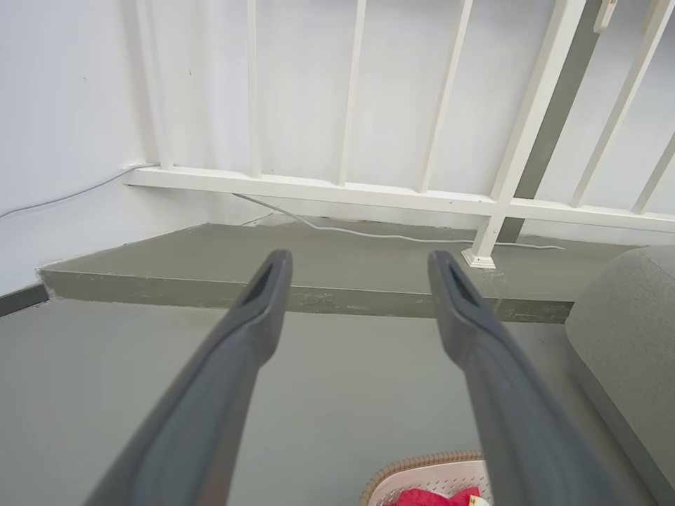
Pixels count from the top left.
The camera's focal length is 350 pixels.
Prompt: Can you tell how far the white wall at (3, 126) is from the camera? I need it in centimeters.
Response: About 54.4 centimeters.

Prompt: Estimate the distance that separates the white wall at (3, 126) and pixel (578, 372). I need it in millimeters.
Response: About 1094 millimeters.

